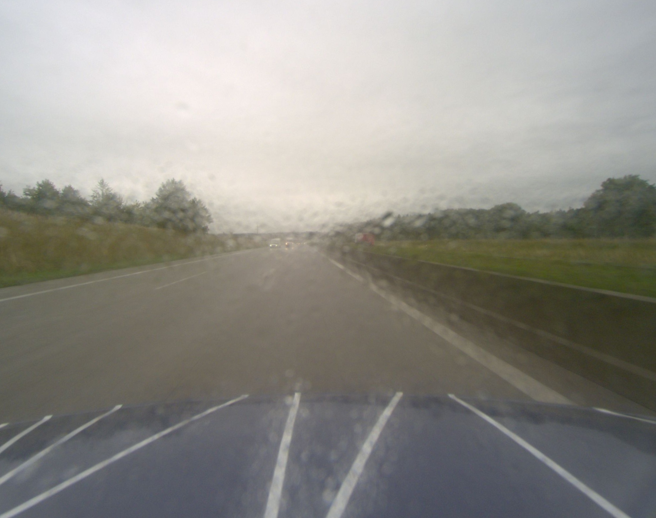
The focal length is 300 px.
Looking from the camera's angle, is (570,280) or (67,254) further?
(67,254)

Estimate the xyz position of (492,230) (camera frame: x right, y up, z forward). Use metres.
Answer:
(31.74, 5.72, 62.54)

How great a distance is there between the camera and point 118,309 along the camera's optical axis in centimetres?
730

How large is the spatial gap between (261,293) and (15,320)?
5976mm

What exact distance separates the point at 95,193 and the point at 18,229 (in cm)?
4091

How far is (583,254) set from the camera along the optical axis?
29530 mm

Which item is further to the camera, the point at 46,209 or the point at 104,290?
the point at 46,209

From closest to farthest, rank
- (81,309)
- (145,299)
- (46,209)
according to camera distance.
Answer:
(81,309) → (145,299) → (46,209)

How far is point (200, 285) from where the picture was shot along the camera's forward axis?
1100 centimetres

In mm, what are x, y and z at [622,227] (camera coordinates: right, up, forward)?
(34895, 3935, 39659)

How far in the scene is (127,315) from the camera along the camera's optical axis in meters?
6.66

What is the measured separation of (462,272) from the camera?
22.5ft

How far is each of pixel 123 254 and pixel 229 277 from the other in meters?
18.0

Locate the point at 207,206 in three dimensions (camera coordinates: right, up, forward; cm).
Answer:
(-2614, 1115, 6108)

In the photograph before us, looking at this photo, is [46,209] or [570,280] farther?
[46,209]

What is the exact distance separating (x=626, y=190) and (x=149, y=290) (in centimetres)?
4980

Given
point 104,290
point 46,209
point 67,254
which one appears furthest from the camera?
point 46,209

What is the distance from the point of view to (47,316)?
21.7ft

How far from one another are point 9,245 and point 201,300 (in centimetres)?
1730

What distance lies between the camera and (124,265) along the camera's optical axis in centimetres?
2000

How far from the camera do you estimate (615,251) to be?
2858cm

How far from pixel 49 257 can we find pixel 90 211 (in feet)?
124

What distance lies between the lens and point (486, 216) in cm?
6169
